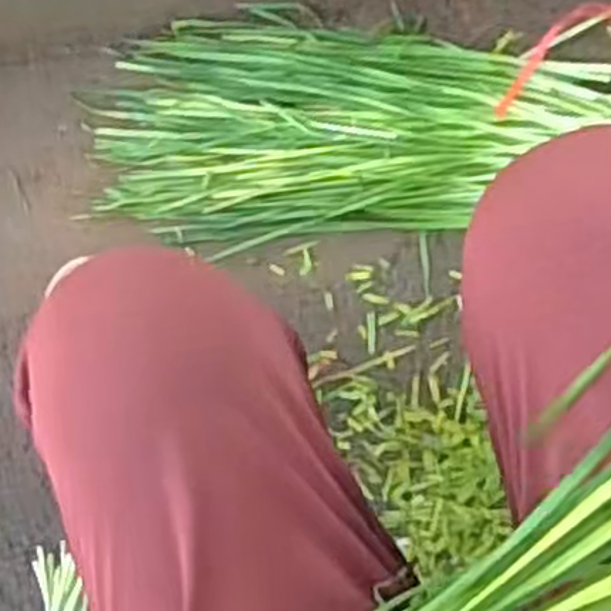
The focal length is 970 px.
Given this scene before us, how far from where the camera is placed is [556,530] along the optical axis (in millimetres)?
372

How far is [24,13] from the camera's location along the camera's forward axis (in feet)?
2.82

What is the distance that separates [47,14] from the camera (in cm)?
87.0

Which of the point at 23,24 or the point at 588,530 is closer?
the point at 588,530

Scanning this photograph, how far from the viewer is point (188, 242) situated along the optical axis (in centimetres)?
87.2

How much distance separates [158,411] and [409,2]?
1.986ft

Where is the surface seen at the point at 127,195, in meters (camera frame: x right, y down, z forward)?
(-0.161, -0.099, 0.885)

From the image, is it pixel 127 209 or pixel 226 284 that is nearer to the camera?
pixel 226 284

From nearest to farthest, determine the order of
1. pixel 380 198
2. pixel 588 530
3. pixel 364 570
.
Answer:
pixel 588 530, pixel 364 570, pixel 380 198

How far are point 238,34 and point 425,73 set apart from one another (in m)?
0.17

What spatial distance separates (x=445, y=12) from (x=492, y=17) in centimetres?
4.1

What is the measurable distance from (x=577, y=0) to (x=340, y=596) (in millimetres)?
638

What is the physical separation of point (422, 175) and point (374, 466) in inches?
9.77

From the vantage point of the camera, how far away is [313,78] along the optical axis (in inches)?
33.57

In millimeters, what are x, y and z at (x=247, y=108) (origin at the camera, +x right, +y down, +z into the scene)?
(-51, -171, 862)

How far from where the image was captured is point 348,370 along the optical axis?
840 millimetres

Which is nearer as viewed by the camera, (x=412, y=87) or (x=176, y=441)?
(x=176, y=441)

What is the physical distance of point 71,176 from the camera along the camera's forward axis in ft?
2.97

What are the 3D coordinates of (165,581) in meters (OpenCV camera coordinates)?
(-0.055, 0.109, 0.375)

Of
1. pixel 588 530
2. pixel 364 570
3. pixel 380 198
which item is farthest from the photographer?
pixel 380 198

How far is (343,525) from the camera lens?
0.41 meters

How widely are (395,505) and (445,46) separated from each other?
15.57 inches

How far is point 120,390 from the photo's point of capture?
381mm
